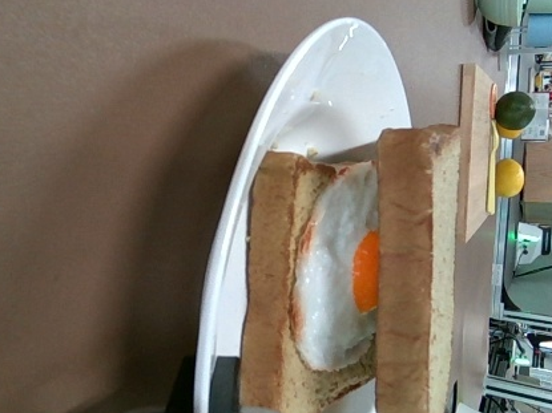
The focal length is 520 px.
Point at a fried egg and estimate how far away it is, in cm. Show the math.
Pixel: (335, 286)
Opposite edges: (336, 177), (336, 368)
Size in the image = 368 - 177 = 191 px
True size ~ 8.0 cm
Distance from the camera = focal length * true size / size in the image = 520 * 8.0 / 191 = 21.8 cm
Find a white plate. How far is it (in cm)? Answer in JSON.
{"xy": [330, 102], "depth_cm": 22.0}
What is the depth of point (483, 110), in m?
0.765
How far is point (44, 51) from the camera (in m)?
0.115
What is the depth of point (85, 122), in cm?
12.7
